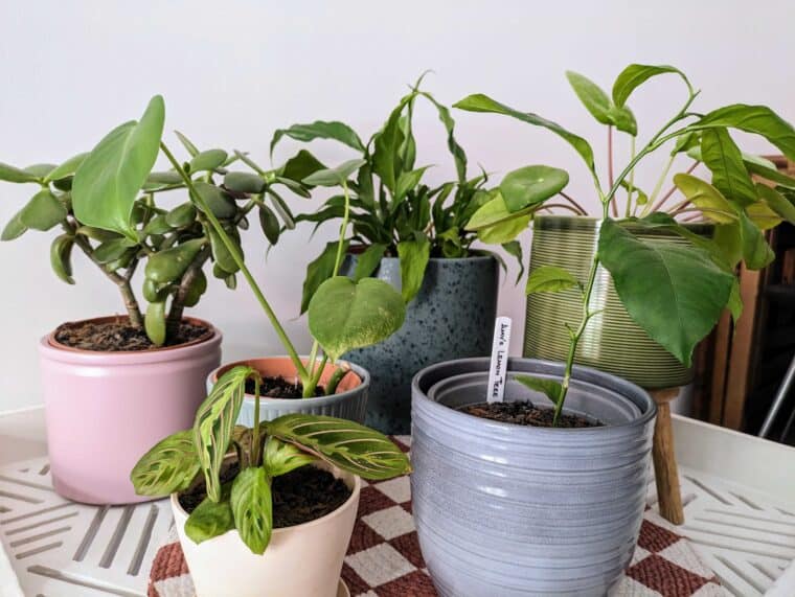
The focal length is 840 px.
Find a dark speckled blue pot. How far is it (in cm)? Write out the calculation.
Position in the image: (429, 333)
Edge pixels: (366, 422), (481, 257)
Apparent span = √((481 - 366)² + (422 - 257)²) = 201 px
Real span ≈ 18.2 cm
Distance = focal length · real span / apparent span = 840 · 18.2 / 201 = 76.1 cm
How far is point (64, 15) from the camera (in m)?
0.743
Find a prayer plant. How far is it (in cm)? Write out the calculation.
Position in the image: (254, 459)
Edge pixels: (131, 478), (394, 444)
Apparent span = √((394 - 131)² + (478 - 444)²) = 265 px
Real span ≈ 15.9 cm
Distance = focal length · real span / apparent span = 840 · 15.9 / 265 = 50.4 cm
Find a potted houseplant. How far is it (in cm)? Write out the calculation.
Position in the image: (409, 251)
Edge pixels: (390, 113), (406, 430)
Apparent span = √((406 - 390)² + (430 - 113)²) = 317 px
Real span ≈ 28.7 cm
Distance = focal length · real span / apparent span = 840 · 28.7 / 317 = 76.1 cm
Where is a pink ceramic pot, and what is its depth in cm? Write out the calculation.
Position in the image: (116, 410)
Edge pixels: (51, 466), (214, 328)
Apparent span = √((214 - 51)² + (466 - 328)²) = 214 px
Real span ≈ 16.7 cm
Distance = focal length · real span / apparent span = 840 · 16.7 / 214 = 65.6 cm
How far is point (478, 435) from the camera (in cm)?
49.1
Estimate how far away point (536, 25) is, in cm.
95.7
